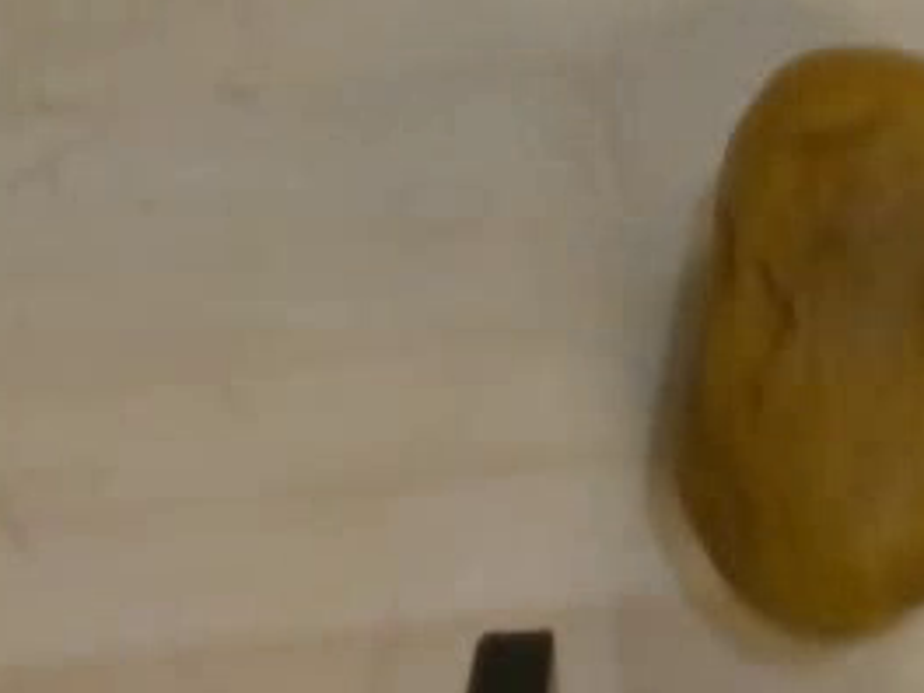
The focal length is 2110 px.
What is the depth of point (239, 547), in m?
0.367
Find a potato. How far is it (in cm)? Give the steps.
Location: (852, 348)
Opposite edges: (819, 635), (891, 51)
Size in pixels = sqrt((891 - 819)^2 + (635 - 51)^2) = 588 px
Real size: about 9.2 cm
Depth = focal length * real size / size in pixels = 2110 * 9.2 / 588 = 33.0 cm
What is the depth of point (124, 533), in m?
0.369
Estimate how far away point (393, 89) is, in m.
0.389
